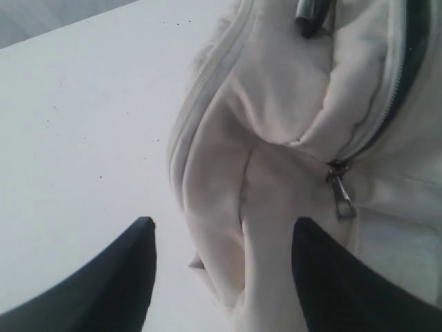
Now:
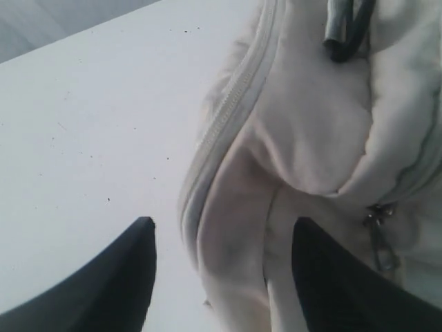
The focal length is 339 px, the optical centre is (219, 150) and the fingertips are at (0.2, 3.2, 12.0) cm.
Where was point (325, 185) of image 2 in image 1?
[289, 134]
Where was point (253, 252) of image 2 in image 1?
[230, 197]
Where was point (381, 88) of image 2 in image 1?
[339, 56]
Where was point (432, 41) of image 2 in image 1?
[382, 19]
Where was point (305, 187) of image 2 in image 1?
[273, 136]
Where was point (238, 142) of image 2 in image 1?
[218, 95]
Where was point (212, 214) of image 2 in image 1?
[196, 160]
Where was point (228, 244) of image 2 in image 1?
[210, 189]
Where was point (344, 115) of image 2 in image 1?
[308, 78]
